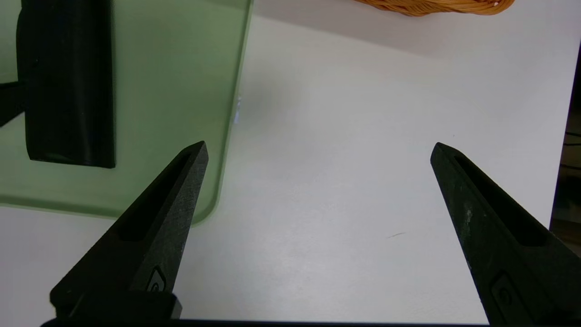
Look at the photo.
- From the camera, how far is the spot at pixel (291, 72), in cm? Just the number.
= 31.2
- What's the camera's distance to the spot at pixel (327, 137), in cm? Just the number.
= 31.8
- In this photo, does the spot at pixel (181, 105) lie less than 20 cm from the point the shot was taken from? Return a boolean.
= false
- If you stretched a string from the spot at pixel (181, 105) straight to the spot at pixel (71, 22), how long would it be, in cm? Just the number.
= 10.7
